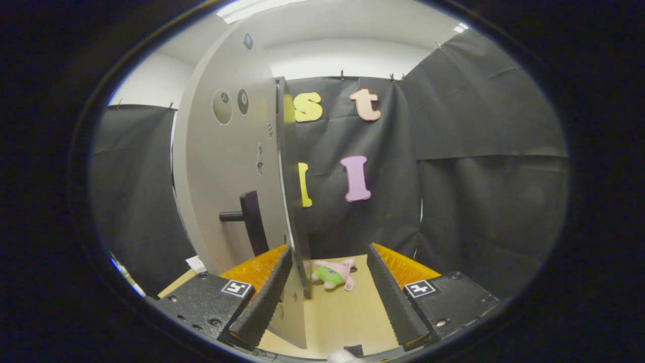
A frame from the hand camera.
Say the depth of the spot at (x=358, y=203).
104.2 cm
Where along the depth axis is the spot at (x=351, y=254), counting from the camera?
107.7 cm
Report the depth value at the spot at (x=310, y=222).
107.0 cm
How far off is the spot at (x=331, y=65) from whoever took this picture?
92.8 cm
What's the range from the camera to the spot at (x=377, y=95)?
94.6 cm
